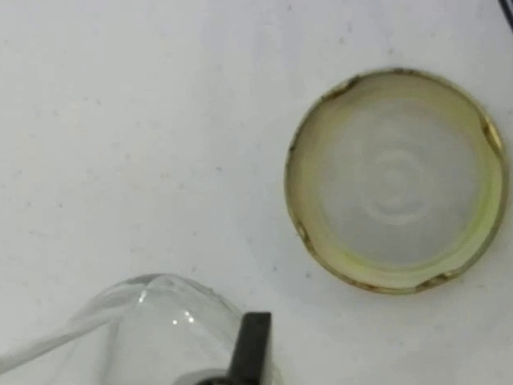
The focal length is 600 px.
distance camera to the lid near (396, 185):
18.5 cm
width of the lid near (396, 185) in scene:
6.8 cm
